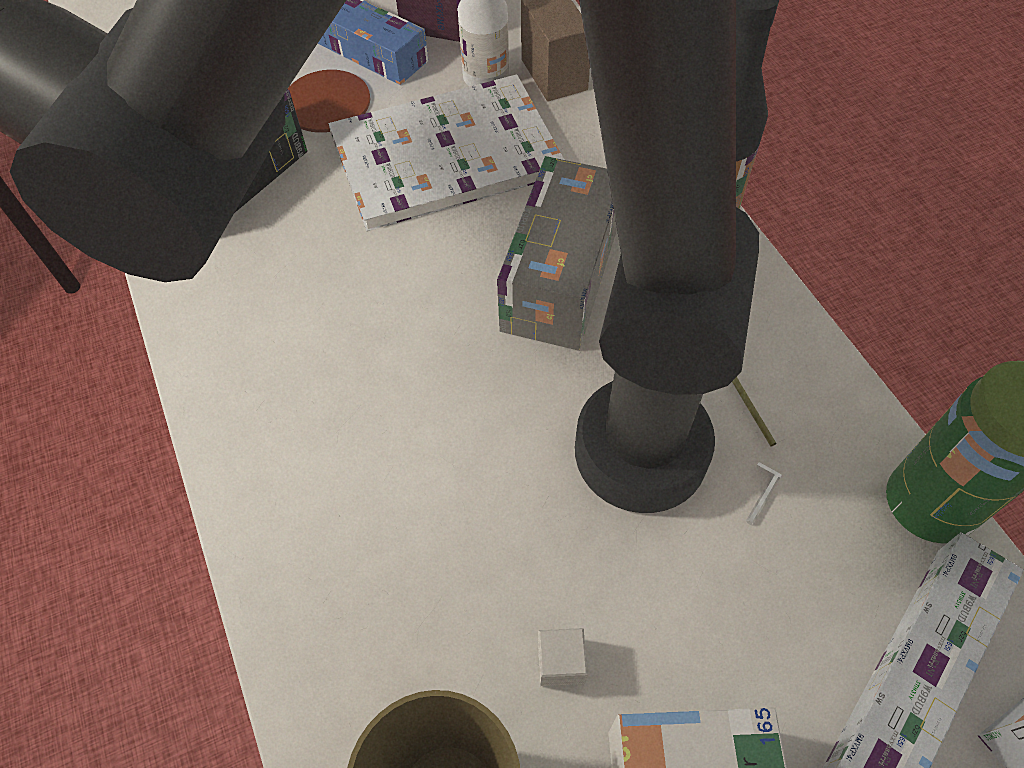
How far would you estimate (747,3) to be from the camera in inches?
21.13

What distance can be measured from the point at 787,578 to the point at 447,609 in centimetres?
23.4

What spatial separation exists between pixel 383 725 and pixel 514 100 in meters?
0.58

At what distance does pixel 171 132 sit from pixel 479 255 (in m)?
0.43

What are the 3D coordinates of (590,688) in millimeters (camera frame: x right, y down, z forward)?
(51, 197, 545)

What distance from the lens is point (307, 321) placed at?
0.70 metres

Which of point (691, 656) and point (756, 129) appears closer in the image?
point (691, 656)

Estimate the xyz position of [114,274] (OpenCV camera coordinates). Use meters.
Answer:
(-0.724, -0.199, 1.535)

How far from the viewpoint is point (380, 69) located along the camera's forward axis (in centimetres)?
84.5

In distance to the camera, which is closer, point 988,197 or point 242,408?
point 242,408

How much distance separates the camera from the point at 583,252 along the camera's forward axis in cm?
64.1

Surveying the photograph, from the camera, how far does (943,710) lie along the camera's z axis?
1.638ft

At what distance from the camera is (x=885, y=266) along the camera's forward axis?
4.975 feet

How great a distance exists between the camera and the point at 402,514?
0.61 metres

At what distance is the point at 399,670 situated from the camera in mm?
553

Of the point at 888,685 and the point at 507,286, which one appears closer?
the point at 888,685

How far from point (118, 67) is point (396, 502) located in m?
0.38
